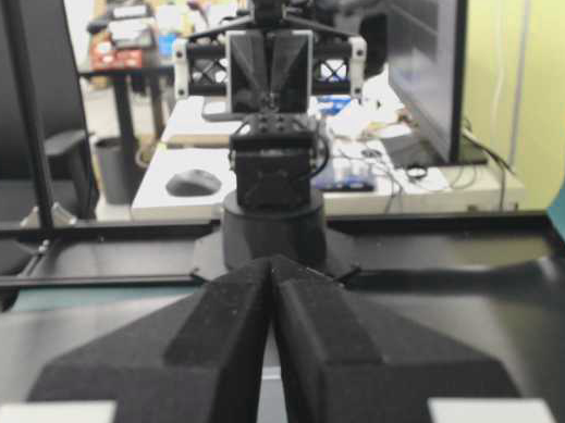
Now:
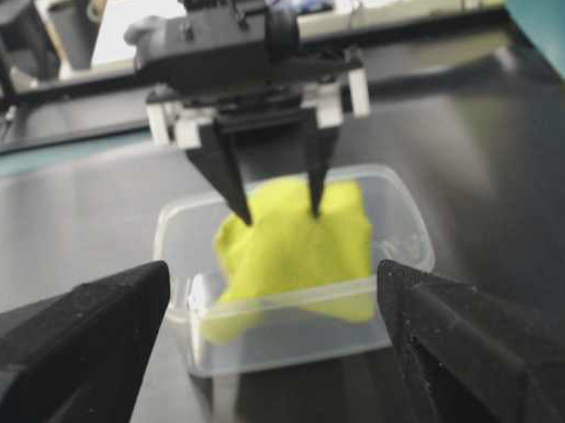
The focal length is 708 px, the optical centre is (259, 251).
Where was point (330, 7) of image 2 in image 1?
[371, 187]
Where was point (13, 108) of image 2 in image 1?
[47, 241]
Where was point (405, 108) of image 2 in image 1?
[442, 303]
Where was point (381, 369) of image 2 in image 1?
out of view
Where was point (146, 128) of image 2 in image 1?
[173, 284]
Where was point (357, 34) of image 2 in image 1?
[394, 219]
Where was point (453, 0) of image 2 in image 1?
[491, 199]
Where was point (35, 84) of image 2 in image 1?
[73, 221]
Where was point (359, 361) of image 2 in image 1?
out of view
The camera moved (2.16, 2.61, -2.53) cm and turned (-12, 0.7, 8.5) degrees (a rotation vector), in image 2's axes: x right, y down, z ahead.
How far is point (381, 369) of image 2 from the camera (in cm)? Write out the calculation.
Match in image 1: out of view, so can't triangulate
Depth by eye ≈ 53.5 cm
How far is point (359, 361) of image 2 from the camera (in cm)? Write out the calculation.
Match in image 1: out of view, so can't triangulate
Depth by eye ≈ 54.2 cm
